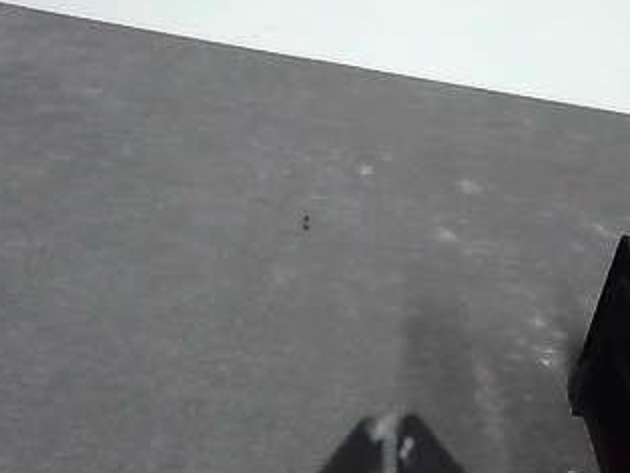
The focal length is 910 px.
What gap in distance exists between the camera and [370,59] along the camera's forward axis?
0.715 m

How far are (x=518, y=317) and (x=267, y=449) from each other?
6.05 inches

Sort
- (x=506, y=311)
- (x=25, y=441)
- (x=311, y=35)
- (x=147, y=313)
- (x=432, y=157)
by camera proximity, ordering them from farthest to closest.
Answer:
(x=311, y=35) > (x=432, y=157) > (x=506, y=311) > (x=147, y=313) > (x=25, y=441)

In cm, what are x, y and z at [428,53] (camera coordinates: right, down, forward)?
(8.9, -14.4, 70.7)

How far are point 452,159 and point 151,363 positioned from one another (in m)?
0.286

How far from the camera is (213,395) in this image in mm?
344

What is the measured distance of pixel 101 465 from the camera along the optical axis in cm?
30.7

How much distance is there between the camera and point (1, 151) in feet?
1.640

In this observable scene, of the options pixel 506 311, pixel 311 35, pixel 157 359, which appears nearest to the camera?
pixel 157 359

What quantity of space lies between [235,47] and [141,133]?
0.195 metres

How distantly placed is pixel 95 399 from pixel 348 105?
1.159ft

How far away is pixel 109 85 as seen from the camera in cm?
60.8

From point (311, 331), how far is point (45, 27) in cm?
40.9

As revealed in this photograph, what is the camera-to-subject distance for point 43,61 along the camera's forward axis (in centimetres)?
62.9

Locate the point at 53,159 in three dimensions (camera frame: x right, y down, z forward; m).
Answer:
(-0.139, -0.041, 0.501)

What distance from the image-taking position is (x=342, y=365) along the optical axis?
371mm

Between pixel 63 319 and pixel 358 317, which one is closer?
pixel 63 319

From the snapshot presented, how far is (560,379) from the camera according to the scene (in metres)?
0.381

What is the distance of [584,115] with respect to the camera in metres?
0.695

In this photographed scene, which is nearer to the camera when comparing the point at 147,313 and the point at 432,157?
the point at 147,313

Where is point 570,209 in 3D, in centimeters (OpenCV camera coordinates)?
(15.3, -1.6, 53.5)

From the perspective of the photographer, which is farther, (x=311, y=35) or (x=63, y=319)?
(x=311, y=35)

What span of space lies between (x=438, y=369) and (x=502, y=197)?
192mm
